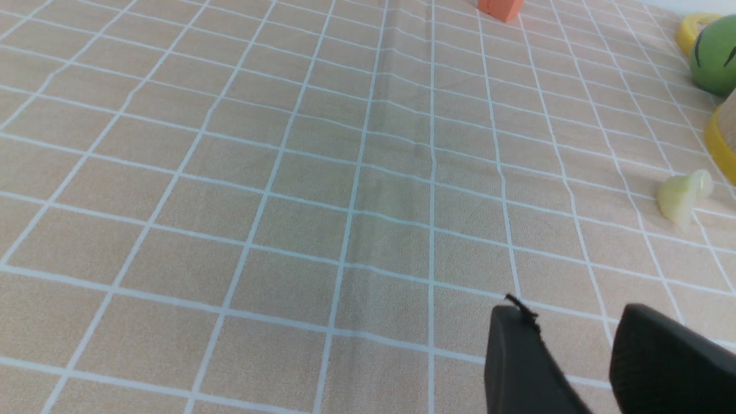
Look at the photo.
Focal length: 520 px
- Pick the nearer of the surface at (474, 103) and the surface at (170, 176). Reply in plain English.
- Of the surface at (474, 103) and the surface at (170, 176), the lower depth value goes to the surface at (170, 176).
- Who's farther from the camera here, the surface at (602, 81) or the surface at (632, 313)? Reply in plain English.
- Between the surface at (602, 81) and the surface at (632, 313), the greater distance from the camera belongs to the surface at (602, 81).
- I'd like the distance from the camera to the surface at (718, 117). Reply in plain English.
- The surface at (718, 117) is at a depth of 453 millimeters.
- Judging from the image, how far is the surface at (459, 389) from the surface at (632, 313)? Reply in plain English.
- The surface at (459, 389) and the surface at (632, 313) are 137 millimeters apart.
- Between the surface at (170, 176) and the surface at (474, 103), how far is it? Reply in plain English.
- A straight line from the surface at (474, 103) to the surface at (170, 176) would be 241 millimeters long.
